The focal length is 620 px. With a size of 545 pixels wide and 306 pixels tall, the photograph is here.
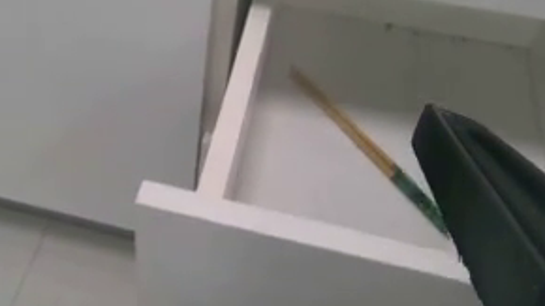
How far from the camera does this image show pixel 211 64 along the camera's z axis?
58.9 cm

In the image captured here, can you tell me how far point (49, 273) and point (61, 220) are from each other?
0.092 metres

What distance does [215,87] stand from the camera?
0.608 metres

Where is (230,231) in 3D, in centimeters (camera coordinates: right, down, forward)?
(-2.5, 4.4, 35.1)

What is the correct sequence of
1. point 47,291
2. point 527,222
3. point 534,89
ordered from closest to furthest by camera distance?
point 527,222
point 534,89
point 47,291

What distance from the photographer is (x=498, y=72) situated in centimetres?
73.9

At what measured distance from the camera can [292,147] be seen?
622 millimetres

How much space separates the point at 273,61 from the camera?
69.9cm

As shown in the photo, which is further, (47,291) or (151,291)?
(47,291)

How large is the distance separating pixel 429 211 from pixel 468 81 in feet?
0.651

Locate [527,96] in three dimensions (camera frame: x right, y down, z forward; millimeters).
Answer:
(263, -60, 720)

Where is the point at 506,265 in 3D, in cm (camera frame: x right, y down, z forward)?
(3.6, 1.8, 10.7)

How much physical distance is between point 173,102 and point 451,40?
13.46 inches

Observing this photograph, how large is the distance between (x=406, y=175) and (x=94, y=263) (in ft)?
1.643

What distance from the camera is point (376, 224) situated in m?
0.578

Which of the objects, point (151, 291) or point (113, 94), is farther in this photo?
point (113, 94)

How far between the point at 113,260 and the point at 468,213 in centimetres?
84.6

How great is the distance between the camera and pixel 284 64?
696 millimetres

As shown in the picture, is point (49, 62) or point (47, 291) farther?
point (47, 291)

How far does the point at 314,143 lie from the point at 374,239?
27.9 centimetres

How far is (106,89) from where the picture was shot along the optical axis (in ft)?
2.049

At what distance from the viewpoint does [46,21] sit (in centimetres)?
56.5

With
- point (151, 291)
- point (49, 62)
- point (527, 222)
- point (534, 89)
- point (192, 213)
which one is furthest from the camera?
point (534, 89)
